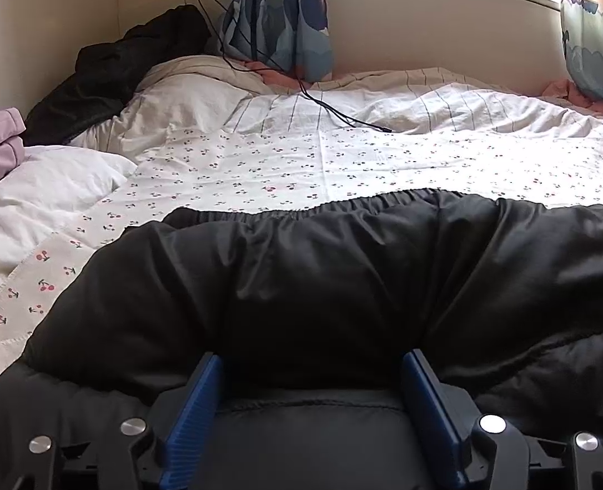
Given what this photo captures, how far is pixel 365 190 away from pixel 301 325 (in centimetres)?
33.3

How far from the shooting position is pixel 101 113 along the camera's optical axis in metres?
0.594

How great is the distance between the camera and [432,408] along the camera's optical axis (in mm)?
79

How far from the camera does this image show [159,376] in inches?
4.23

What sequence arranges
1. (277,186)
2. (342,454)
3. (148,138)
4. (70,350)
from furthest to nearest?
(148,138) → (277,186) → (70,350) → (342,454)

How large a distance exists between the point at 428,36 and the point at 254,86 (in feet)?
1.861

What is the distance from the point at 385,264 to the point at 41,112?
0.691 m

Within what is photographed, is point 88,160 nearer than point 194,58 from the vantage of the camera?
Yes

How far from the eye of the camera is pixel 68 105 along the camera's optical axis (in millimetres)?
522

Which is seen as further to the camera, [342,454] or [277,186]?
[277,186]

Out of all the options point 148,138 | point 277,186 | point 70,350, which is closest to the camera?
point 70,350

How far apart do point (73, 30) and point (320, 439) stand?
1.158 metres

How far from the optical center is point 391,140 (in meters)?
0.543

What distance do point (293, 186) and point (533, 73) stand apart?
1.065 meters

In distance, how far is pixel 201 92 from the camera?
2.170 feet

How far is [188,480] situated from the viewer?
2.61 inches

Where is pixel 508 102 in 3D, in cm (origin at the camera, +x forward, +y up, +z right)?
(64.9, 34.6, 47.5)

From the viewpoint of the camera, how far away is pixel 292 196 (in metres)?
0.409

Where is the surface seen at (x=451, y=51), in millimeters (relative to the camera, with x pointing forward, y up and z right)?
(881, 616, 455)

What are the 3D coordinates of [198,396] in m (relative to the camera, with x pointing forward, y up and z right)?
(0.085, -0.041, -0.029)

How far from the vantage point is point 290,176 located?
46.2cm

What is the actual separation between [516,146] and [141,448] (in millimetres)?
654

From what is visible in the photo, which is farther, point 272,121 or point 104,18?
point 104,18
